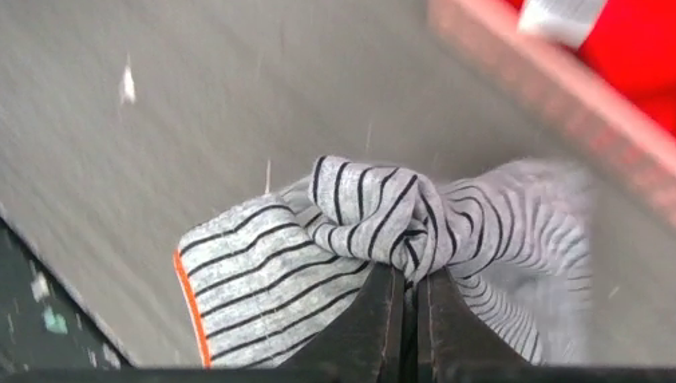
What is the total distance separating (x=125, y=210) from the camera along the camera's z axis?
0.35 m

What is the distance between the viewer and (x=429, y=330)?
0.09 meters

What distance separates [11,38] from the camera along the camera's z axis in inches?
14.77

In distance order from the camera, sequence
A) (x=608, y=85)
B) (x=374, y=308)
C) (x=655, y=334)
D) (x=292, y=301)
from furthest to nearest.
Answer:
(x=655, y=334), (x=608, y=85), (x=292, y=301), (x=374, y=308)

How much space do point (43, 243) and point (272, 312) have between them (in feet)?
0.80

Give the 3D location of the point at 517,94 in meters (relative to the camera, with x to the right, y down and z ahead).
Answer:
(0.101, -0.055, 0.316)

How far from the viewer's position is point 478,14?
260mm

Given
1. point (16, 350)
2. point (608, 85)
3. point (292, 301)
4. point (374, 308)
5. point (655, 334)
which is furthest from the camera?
point (16, 350)

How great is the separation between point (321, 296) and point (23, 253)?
0.26 meters

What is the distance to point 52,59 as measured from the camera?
0.37 meters

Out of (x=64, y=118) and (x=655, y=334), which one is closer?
(x=655, y=334)

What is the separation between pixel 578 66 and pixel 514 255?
0.13m

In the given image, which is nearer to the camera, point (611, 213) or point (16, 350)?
point (611, 213)

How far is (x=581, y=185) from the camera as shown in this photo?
0.31 m

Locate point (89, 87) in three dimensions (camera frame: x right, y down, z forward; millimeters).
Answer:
(-143, -60, 363)

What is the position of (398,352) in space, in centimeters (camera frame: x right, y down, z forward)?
(0.9, 2.4, 8.6)

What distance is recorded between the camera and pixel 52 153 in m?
0.36

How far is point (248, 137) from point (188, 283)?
0.592 ft

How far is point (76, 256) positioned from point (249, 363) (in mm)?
225

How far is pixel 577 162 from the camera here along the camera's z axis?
0.32m

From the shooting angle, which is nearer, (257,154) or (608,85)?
(608,85)

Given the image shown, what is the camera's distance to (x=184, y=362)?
0.33 meters

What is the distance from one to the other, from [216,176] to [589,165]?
21.3cm
